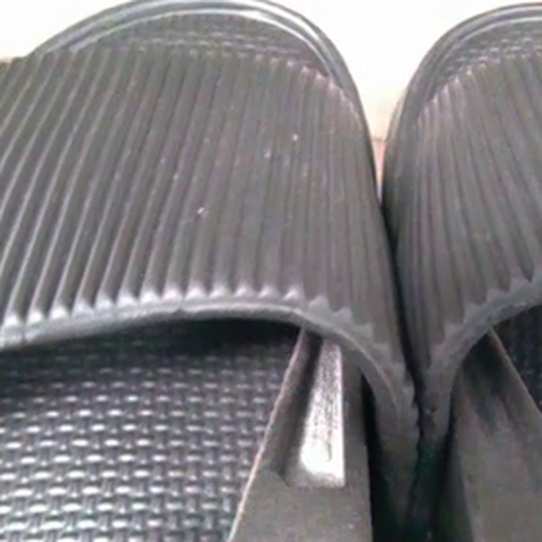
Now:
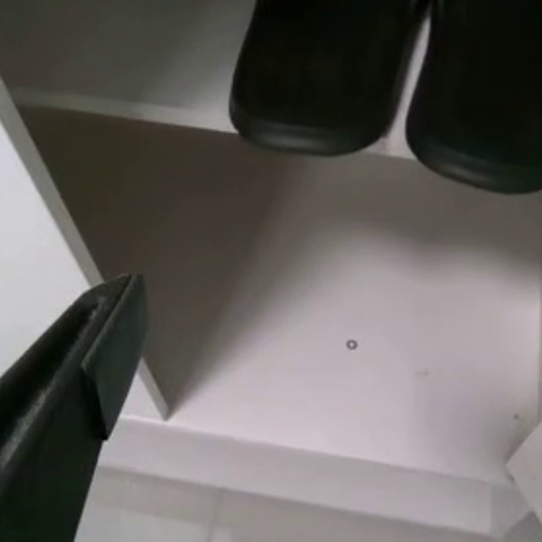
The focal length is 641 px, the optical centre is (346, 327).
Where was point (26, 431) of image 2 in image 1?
on the gripper
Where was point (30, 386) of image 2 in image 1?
on the gripper
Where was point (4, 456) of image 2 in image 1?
on the gripper
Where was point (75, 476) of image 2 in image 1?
on the gripper
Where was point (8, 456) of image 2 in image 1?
on the gripper
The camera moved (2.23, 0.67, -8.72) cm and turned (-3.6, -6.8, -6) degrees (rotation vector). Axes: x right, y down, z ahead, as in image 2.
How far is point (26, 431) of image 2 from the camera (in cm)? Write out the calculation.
Same point in image 1: it moves with the camera, so can't triangulate
Depth by eye: about 8.0 cm
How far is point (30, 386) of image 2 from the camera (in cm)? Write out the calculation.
Same point in image 1: it moves with the camera, so can't triangulate
Depth by eye: about 8.8 cm
